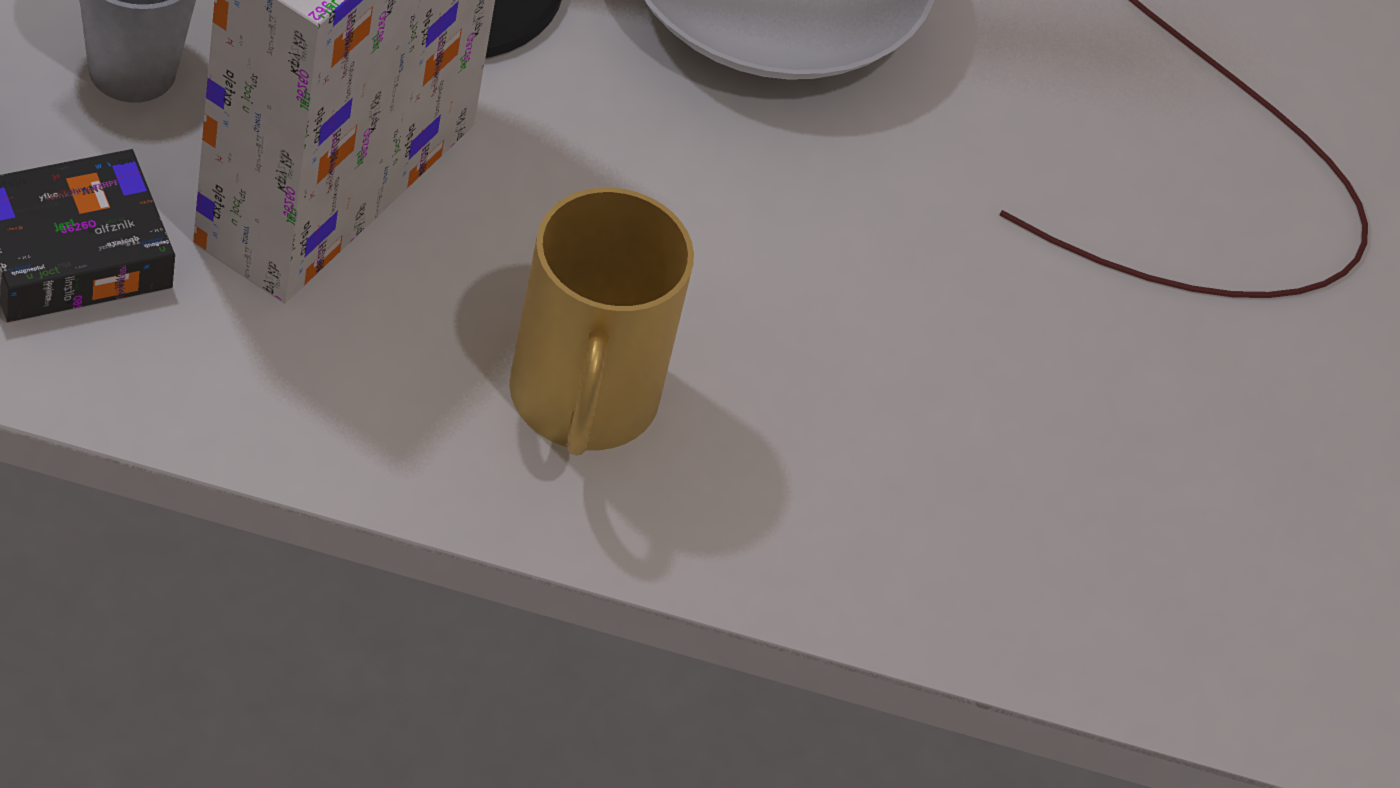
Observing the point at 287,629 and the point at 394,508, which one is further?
the point at 287,629

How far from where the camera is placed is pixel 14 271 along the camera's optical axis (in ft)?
6.687

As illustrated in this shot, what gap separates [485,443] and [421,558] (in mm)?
74

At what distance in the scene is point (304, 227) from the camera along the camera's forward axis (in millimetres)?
2051

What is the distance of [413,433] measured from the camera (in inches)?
80.76

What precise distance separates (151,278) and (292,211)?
90mm

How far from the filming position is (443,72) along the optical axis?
2.096 metres

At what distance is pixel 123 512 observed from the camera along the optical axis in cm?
294.8

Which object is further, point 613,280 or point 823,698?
point 823,698

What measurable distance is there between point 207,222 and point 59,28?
16.9cm

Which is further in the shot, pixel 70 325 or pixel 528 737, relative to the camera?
pixel 528 737

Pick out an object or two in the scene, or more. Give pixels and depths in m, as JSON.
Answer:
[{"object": "box", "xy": [79, 236], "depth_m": 2.058}]

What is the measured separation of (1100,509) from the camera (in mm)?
2089

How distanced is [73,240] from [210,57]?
0.134 metres

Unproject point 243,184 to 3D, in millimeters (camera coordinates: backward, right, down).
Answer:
(-2042, -229, -105)

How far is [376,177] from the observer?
2098 mm

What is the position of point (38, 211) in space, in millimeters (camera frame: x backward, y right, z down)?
(-2064, -335, -92)

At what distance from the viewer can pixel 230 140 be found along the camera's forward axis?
79.70 inches
